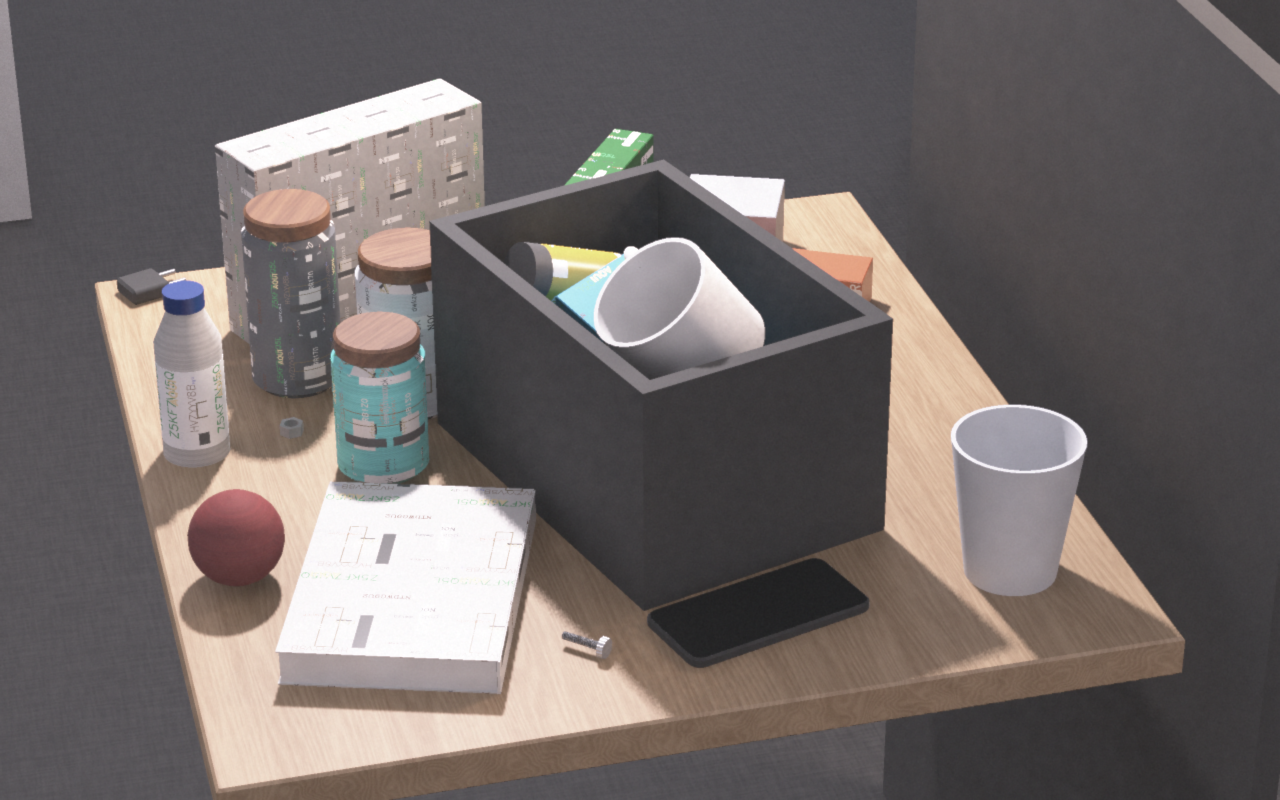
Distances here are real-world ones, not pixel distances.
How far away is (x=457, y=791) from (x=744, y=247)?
971mm

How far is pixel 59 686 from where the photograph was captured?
317.4cm

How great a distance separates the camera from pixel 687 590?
82.78 inches

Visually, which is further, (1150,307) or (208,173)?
(208,173)

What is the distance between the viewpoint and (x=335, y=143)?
2.364 metres

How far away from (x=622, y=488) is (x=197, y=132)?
2.422 metres

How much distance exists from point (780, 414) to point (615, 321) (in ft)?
0.441

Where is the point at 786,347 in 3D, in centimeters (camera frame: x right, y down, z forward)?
(9.8, -3.5, 206.0)

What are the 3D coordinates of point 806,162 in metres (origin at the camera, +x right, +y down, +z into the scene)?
(0.232, -0.331, 4.273)

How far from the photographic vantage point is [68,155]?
4303 mm

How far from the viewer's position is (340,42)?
15.258ft

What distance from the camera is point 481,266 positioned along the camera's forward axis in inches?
85.49

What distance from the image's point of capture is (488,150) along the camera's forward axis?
4311mm

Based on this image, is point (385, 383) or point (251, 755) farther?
point (385, 383)

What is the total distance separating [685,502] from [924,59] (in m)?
0.677

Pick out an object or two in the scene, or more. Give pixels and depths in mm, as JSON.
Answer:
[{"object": "jar", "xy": [379, 398], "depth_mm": 2191}, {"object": "mug", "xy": [662, 298], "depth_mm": 2140}]

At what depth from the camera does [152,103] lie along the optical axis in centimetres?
445.7
